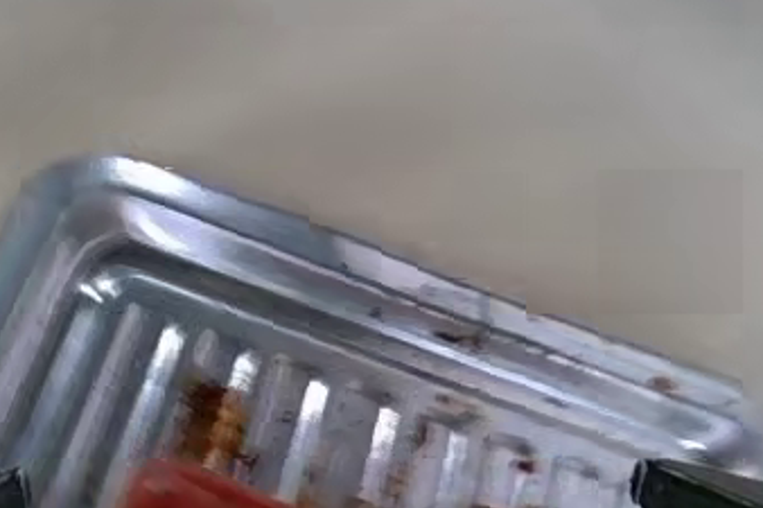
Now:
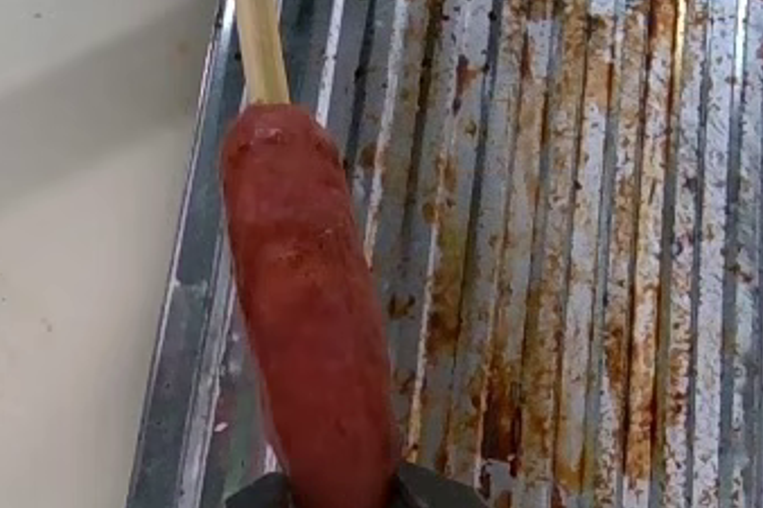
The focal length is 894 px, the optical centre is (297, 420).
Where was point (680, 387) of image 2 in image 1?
out of view
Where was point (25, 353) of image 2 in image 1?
out of view
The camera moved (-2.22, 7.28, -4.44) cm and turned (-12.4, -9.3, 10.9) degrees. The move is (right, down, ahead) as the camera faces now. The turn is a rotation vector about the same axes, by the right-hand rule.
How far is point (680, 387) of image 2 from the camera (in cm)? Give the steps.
In image 1: out of view, so can't triangulate
Estimated depth ≈ 16.9 cm
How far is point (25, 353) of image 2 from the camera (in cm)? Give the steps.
In image 1: out of view, so can't triangulate
Estimated depth ≈ 16.8 cm
